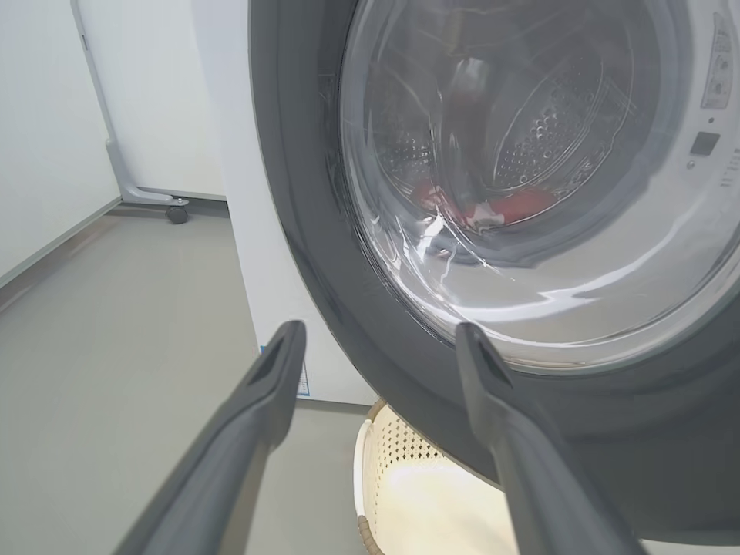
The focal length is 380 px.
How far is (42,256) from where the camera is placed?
85.6 centimetres

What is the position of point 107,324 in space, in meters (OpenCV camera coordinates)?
(-0.514, 0.094, 0.749)

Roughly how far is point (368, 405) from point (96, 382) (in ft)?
1.50

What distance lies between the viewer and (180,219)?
105.9cm

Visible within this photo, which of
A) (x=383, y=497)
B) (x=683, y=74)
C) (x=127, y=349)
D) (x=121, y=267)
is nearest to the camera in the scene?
(x=683, y=74)

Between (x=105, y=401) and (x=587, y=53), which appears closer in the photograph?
(x=587, y=53)

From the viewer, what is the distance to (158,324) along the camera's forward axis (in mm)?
749

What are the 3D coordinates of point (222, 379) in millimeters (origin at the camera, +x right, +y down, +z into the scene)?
(-248, 173, 645)

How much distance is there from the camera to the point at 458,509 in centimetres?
47.4

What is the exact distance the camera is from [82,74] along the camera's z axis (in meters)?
0.84

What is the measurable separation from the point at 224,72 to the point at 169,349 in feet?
1.77

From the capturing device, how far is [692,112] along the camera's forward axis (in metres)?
0.31

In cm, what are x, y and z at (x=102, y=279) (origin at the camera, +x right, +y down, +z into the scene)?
(-60.8, 0.5, 86.7)

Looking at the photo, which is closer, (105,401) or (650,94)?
(650,94)

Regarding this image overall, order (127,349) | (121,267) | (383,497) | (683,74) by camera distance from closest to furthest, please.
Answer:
(683,74) < (383,497) < (127,349) < (121,267)

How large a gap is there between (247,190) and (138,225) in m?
0.85

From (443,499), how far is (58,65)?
1.10 m

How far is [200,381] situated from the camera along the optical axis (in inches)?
25.19

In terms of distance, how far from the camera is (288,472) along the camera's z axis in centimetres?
52.1

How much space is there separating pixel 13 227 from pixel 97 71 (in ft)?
1.31

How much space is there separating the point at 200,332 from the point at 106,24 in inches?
27.68

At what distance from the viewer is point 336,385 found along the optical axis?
0.56 meters
